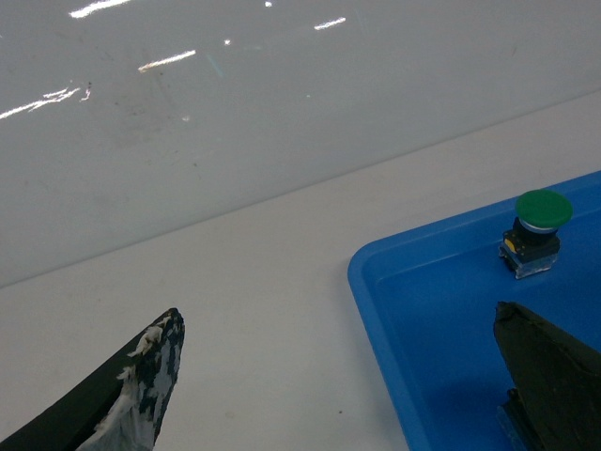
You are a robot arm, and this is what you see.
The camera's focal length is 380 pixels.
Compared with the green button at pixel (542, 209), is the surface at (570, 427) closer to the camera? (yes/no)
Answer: Yes.
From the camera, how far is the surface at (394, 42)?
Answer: Estimated at 42.8 centimeters.
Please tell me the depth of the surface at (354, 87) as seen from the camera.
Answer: That's 44.5 centimeters.
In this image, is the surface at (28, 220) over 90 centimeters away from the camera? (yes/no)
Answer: No.
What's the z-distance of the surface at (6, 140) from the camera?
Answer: The depth is 40.7 centimeters.
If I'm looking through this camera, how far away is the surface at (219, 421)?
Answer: 30.5 centimeters or so.
